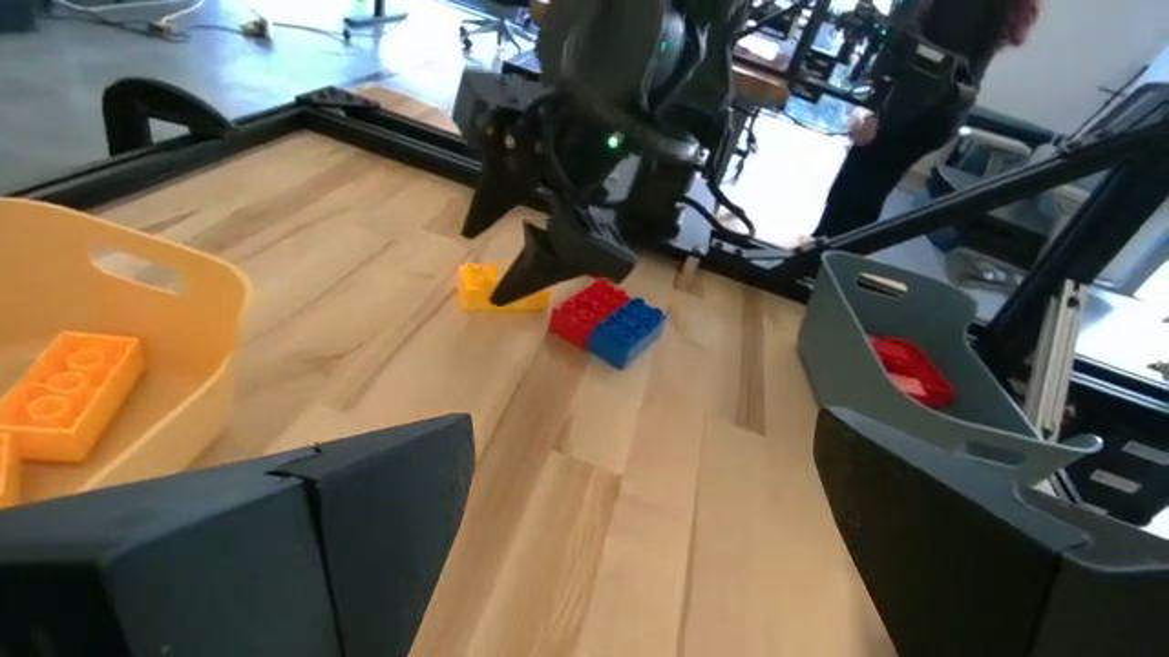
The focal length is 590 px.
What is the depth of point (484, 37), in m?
3.953
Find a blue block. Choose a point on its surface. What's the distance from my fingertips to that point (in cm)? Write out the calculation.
Where the fingertips would meet: at (645, 437), depth ≈ 11.0 cm
Blue block: at (631, 329), depth ≈ 42.7 cm
Ahead = object depth - fingertip depth = 42.7 - 11.0 = 31.7 cm
Right of the fingertips ≈ 1.9 cm
Down from the fingertips ≈ -2.2 cm
Distance = sqrt(ahead^2 + right^2 + down^2) = sqrt(31.7^2 + 1.9^2 + (-2.2)^2) = 31.8 cm
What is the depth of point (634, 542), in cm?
30.5
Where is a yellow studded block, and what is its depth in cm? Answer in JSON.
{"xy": [477, 281], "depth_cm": 42.3}
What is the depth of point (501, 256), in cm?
49.9
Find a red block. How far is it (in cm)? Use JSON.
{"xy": [578, 316], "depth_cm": 42.5}
